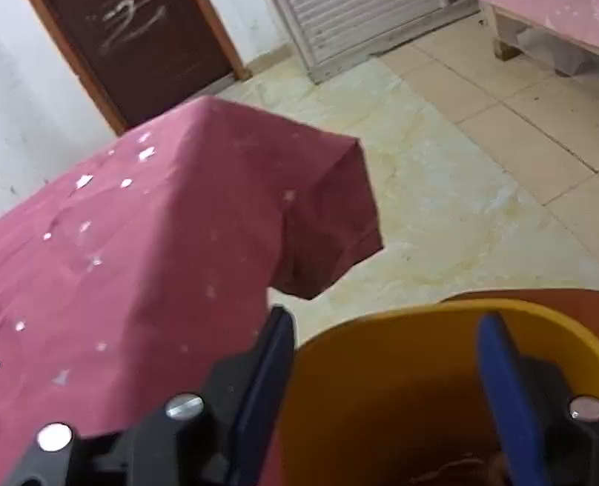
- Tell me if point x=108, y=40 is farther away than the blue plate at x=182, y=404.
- I'd need a view that shows the blue plate, and this one doesn't.
- Give the pixel coordinates of the yellow trash bin.
- x=346, y=435
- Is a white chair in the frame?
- No
